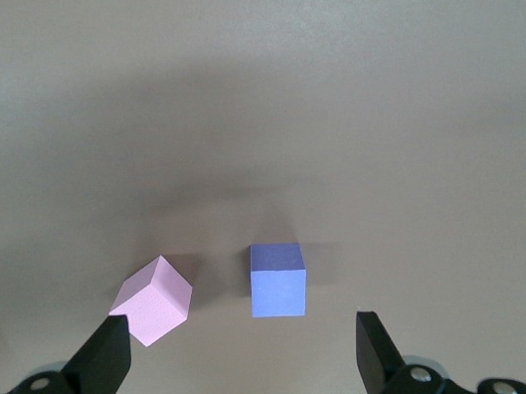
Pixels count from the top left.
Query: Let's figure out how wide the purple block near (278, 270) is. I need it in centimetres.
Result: Probably around 5.9cm.
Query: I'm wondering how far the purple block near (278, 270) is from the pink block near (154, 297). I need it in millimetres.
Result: roughly 136mm
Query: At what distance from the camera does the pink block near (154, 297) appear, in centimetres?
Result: Approximately 41.0cm.
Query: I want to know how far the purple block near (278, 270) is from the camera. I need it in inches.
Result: Estimated at 16.3in.
